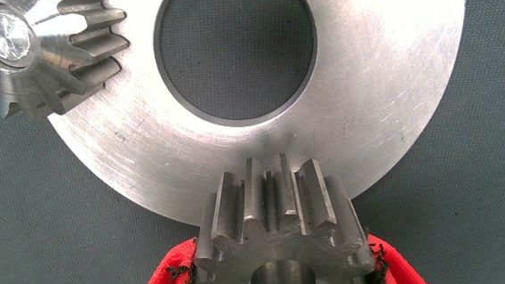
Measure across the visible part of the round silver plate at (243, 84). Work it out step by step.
Real span: about 10.9 cm
Edge pixels: (107, 84), (446, 84)
Span in the image = 446 - 107 = 339 px
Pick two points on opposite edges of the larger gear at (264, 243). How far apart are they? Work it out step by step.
Real span: about 3.7 cm
Edge pixels: (199, 245), (366, 240)
Span in the image = sqrt((366 - 199)^2 + (245 - 240)^2) = 167 px
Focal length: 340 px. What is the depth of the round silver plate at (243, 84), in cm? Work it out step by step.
Distance = focal length * real span / span in the image = 340 * 10.9 / 339 = 10.9 cm
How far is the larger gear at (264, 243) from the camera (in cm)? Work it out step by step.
Distance = focal length * real span / span in the image = 340 * 3.7 / 167 = 7.5 cm
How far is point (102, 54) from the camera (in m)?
0.087
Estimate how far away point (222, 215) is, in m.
0.079
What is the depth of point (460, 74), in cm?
11.4
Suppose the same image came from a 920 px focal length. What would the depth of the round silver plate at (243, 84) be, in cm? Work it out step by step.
Distance = focal length * real span / span in the image = 920 * 10.9 / 339 = 29.6 cm
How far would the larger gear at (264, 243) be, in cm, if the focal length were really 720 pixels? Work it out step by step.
Distance = focal length * real span / span in the image = 720 * 3.7 / 167 = 16.0 cm
